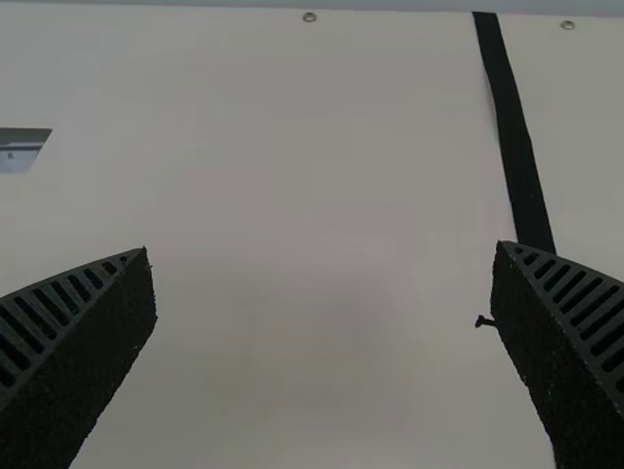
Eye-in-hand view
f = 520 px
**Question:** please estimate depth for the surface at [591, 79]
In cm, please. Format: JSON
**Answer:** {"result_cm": 44.4}

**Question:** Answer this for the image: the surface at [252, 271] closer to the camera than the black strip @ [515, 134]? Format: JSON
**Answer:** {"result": true}

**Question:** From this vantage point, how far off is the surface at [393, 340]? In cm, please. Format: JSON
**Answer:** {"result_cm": 29.4}

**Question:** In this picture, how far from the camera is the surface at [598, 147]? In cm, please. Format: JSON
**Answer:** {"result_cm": 39.0}

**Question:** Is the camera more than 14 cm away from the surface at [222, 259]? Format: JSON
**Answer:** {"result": true}

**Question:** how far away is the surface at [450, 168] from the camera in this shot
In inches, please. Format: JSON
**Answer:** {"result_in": 15.1}

